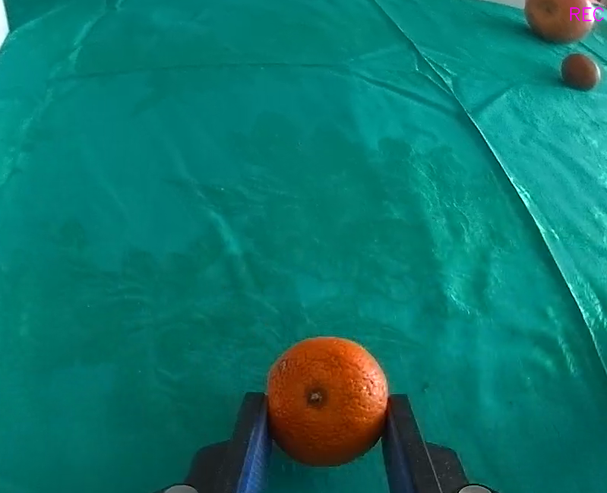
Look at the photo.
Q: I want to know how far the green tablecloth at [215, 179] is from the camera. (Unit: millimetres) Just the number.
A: 196
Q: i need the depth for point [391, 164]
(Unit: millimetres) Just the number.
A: 213
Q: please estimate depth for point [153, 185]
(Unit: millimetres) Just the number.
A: 191
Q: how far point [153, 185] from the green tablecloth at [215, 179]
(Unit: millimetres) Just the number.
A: 26
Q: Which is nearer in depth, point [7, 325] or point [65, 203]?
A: point [7, 325]
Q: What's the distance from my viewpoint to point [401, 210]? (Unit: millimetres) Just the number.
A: 193
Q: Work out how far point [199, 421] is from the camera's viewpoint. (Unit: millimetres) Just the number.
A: 128
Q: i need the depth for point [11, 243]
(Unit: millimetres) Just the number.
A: 165
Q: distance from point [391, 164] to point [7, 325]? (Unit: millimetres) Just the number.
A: 175
